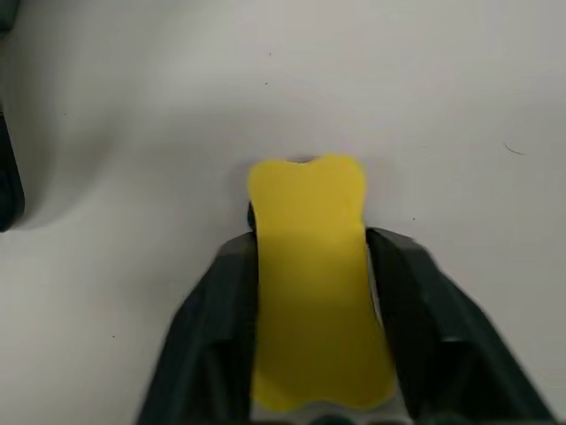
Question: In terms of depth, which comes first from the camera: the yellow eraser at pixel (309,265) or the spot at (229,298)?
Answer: spot at (229,298)

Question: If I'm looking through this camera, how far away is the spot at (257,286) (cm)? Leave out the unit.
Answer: 8.7

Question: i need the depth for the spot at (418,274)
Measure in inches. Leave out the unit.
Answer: 2.7

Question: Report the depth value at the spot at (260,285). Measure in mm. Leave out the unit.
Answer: 88

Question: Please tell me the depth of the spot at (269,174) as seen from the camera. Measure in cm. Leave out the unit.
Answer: 9.6

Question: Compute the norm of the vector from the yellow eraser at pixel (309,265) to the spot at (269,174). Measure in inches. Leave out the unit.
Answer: 1.1

